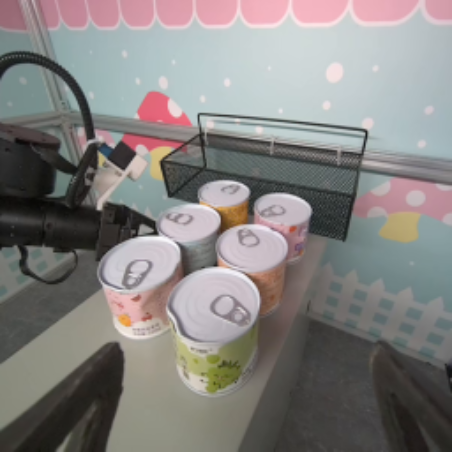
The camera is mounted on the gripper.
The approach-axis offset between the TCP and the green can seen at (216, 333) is 7 cm.
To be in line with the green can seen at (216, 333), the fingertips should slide 2 cm left.
